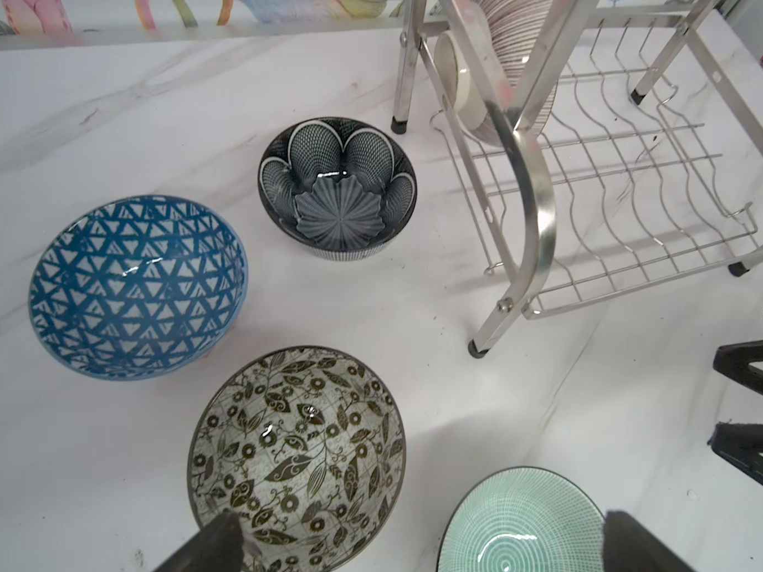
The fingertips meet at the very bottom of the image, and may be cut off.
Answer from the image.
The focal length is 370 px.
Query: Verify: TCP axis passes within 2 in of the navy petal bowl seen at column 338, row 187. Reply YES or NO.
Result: NO.
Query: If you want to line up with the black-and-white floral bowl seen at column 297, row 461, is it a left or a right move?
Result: Left, that's it.
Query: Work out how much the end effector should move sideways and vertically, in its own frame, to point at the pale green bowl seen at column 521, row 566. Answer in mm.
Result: Aligning the claw with the pale green bowl seen at column 521, row 566 in the gripper frame takes 70 mm to the right and 170 mm down.
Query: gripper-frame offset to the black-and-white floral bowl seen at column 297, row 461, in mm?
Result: Move the gripper 83 mm to the left, 104 mm down and 127 mm forward.
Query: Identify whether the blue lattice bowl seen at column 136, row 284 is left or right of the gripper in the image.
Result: My answer: left.
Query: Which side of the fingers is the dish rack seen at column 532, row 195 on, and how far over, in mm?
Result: Maybe 57 mm to the right.
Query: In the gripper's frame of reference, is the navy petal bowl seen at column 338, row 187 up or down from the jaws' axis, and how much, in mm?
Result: The up/down offset of the navy petal bowl seen at column 338, row 187 from the tool axis, in the gripper's frame, is 41 mm up.
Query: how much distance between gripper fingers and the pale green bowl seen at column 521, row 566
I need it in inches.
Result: I'd put it at 8.2 in.
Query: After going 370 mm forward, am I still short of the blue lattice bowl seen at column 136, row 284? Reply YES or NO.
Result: NO.
